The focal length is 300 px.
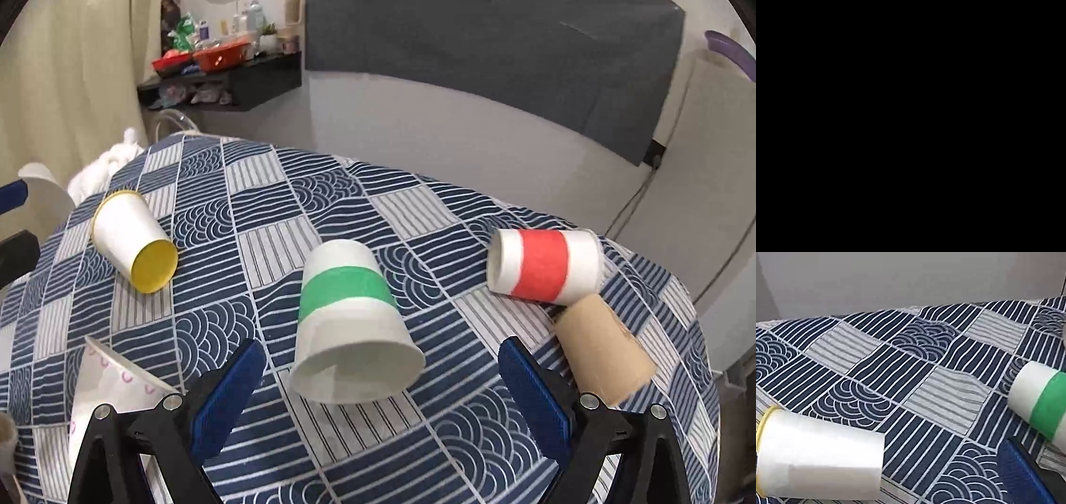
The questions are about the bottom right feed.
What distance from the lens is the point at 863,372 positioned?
33.4 cm

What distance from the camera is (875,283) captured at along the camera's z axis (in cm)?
98.7

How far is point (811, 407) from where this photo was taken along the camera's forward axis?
295mm

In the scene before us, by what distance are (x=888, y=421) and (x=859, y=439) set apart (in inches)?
3.20

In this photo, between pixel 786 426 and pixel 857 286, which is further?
pixel 857 286

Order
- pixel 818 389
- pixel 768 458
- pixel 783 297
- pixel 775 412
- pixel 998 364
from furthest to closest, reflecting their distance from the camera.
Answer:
pixel 783 297, pixel 998 364, pixel 818 389, pixel 775 412, pixel 768 458

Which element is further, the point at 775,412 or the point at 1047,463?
the point at 1047,463

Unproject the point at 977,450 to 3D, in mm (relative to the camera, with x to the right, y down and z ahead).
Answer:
(62, 67, 265)

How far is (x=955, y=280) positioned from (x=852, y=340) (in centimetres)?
75.1

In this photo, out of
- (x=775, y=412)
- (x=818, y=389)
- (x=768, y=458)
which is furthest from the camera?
(x=818, y=389)

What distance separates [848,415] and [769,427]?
0.106 m

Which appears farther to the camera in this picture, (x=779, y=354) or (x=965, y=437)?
(x=779, y=354)

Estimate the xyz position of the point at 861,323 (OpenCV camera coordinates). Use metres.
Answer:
(-0.067, -0.074, 0.399)

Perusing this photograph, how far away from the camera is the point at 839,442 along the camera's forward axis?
7.92 inches

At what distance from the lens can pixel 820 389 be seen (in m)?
0.314

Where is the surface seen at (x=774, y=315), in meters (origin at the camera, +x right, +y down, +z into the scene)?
(-0.507, -0.233, 1.015)

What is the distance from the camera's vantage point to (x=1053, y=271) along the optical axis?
1042mm

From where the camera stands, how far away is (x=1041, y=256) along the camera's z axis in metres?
0.992

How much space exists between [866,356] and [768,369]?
123 mm

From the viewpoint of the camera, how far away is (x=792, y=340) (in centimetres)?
36.9

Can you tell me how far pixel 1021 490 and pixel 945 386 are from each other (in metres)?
0.229

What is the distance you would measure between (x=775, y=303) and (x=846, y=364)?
801 millimetres

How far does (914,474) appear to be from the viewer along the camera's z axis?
0.810 feet
